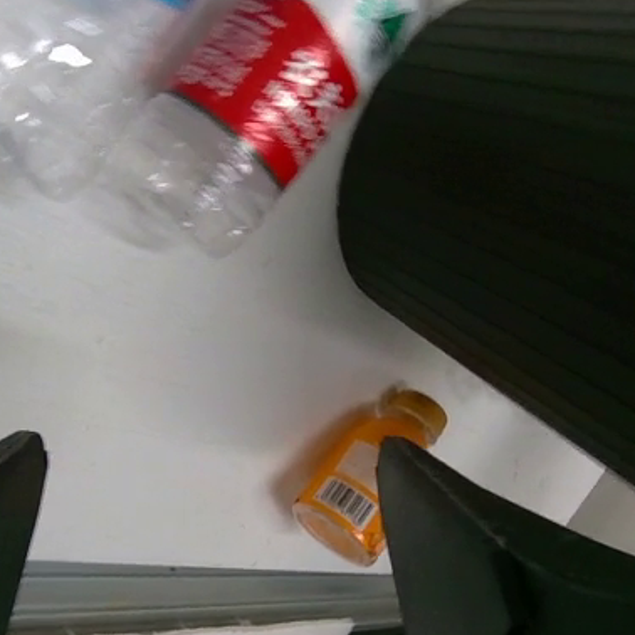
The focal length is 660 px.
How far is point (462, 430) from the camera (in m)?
0.548
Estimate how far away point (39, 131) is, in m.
0.253
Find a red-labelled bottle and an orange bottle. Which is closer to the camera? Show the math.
Red-labelled bottle: pixel (244, 108), depth ≈ 23.2 cm
Orange bottle: pixel (362, 477), depth ≈ 41.2 cm
Depths: 23.2 < 41.2
Closer to the camera: red-labelled bottle
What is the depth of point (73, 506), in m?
0.355
